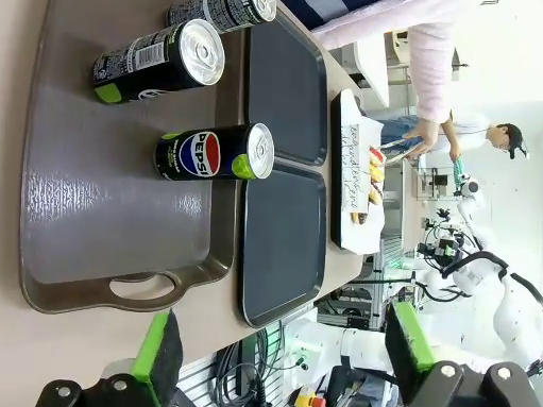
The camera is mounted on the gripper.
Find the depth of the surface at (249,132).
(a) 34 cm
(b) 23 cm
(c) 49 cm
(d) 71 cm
a
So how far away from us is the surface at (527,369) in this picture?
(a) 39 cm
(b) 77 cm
b
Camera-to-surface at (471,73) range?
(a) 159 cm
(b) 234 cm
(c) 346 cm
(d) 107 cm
c
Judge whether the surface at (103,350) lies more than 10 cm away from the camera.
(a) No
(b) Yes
b
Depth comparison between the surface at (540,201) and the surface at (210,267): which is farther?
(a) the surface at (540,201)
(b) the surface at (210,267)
a
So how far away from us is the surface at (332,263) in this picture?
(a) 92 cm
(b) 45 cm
a
